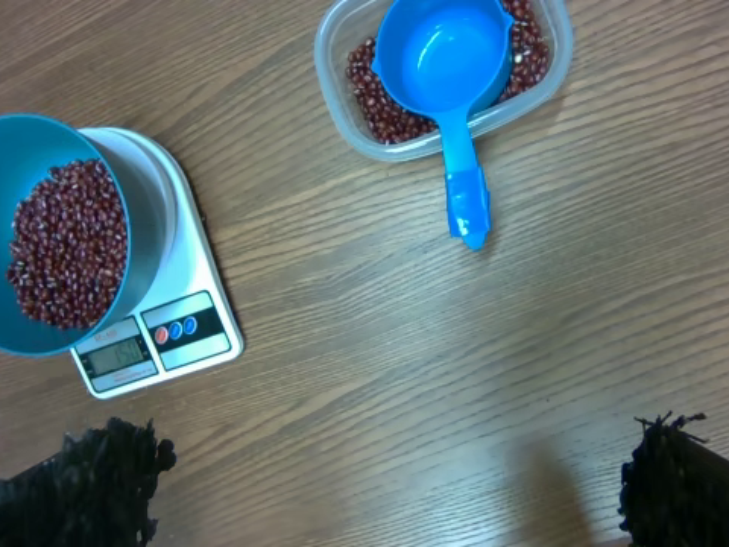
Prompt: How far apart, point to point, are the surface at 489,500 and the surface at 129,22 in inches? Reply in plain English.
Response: The real-world distance between the surface at 489,500 and the surface at 129,22 is approximately 20.0 in.

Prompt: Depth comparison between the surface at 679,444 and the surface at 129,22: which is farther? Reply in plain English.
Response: Seen from the camera, of the surface at 679,444 and the surface at 129,22 the further one is the surface at 129,22.

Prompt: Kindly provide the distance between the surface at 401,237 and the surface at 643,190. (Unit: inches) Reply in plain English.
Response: Measured in 3D, the distance from the surface at 401,237 to the surface at 643,190 is 7.3 in.

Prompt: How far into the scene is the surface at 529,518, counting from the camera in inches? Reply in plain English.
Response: The surface at 529,518 is at a depth of 15.2 in.

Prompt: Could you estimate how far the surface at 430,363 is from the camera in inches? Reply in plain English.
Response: The camera sees the surface at 430,363 at a depth of 15.6 in.

